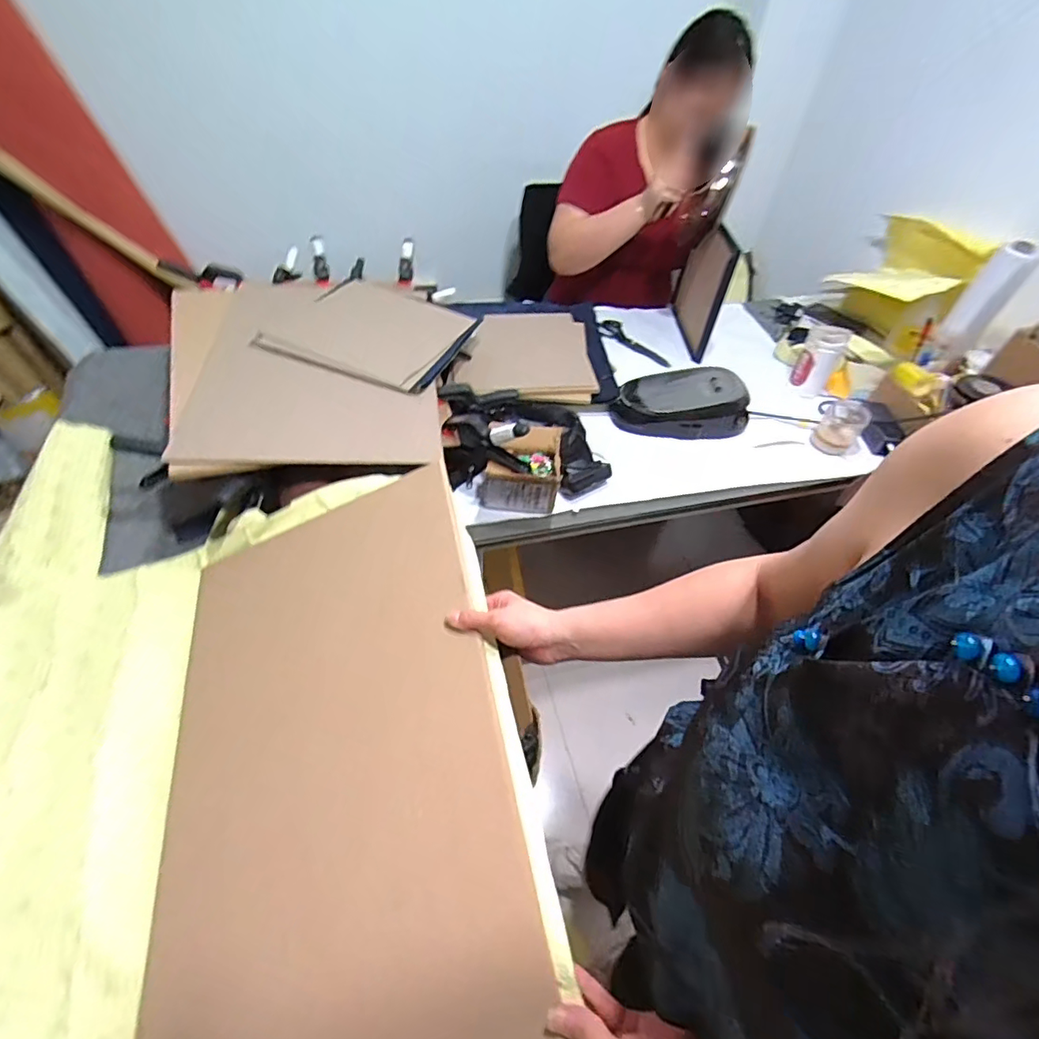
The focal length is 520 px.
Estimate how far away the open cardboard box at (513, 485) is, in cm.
97.0
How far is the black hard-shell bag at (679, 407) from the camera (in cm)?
117.0
